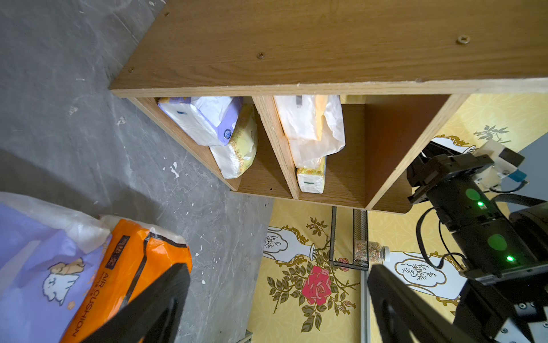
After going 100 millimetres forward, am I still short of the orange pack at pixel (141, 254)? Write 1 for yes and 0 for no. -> 0
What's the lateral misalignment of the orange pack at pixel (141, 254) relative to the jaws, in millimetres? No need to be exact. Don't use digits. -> left by one hundred twenty-seven millimetres
